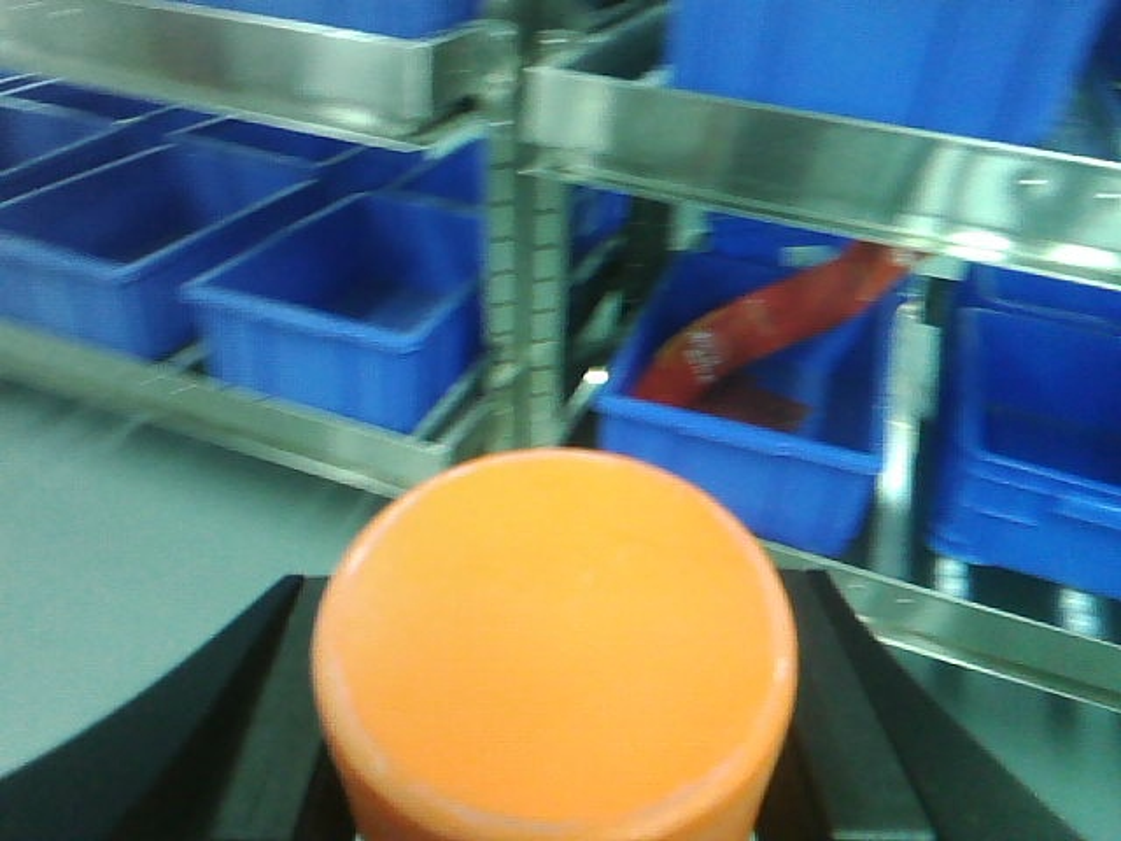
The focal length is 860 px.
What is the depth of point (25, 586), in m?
1.186
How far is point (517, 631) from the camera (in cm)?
8.4
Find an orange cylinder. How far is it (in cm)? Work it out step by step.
Pixel: (552, 633)
Edge pixels: (312, 644), (796, 644)
Size in pixels = 796 - 312 = 484 px
Real size ≈ 4.7 cm
Distance from the camera = focal length * real size / size in pixels = 860 * 4.7 / 484 = 8.4 cm
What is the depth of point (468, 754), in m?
0.075
